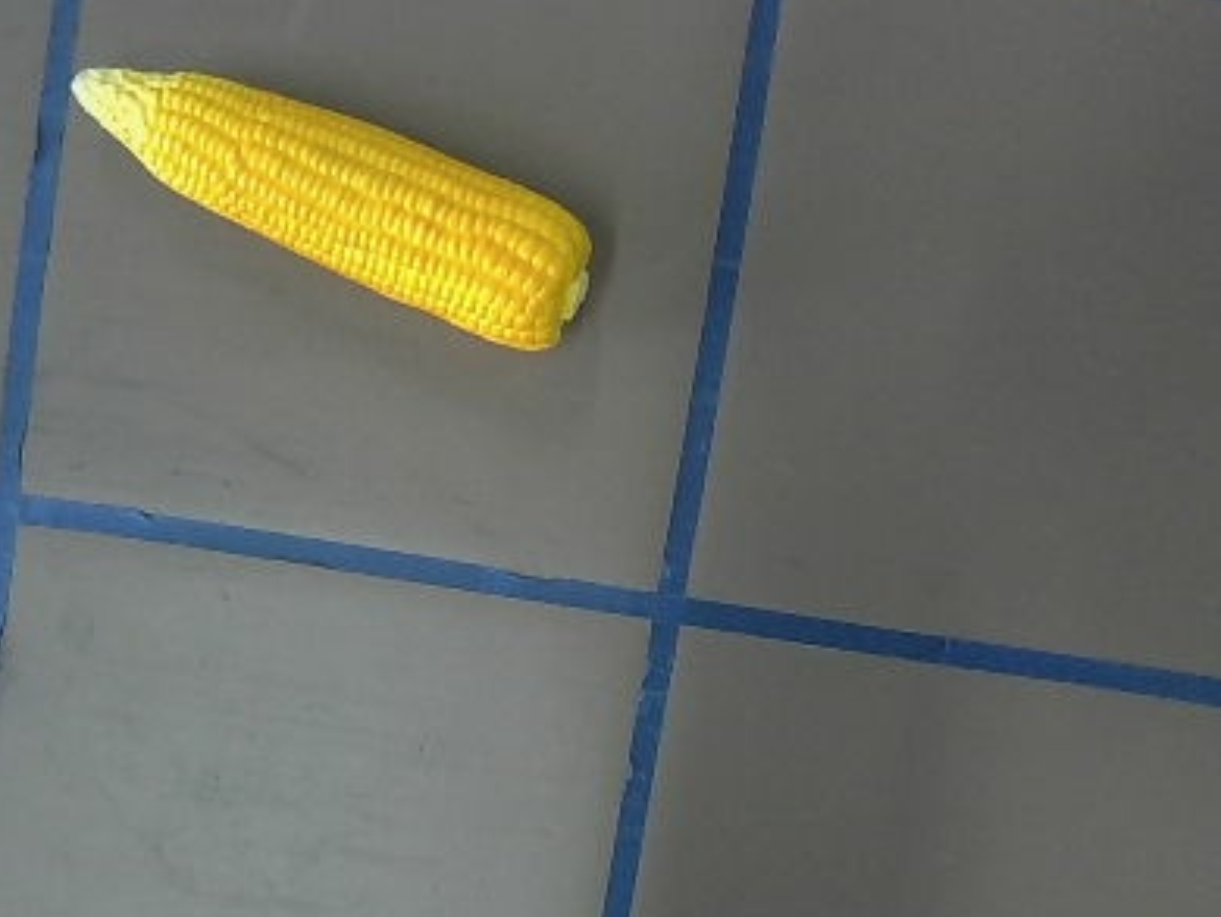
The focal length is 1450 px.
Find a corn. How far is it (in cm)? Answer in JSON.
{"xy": [421, 226], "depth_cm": 45.6}
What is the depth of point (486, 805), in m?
0.519
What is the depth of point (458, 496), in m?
0.510
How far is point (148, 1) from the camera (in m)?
0.501
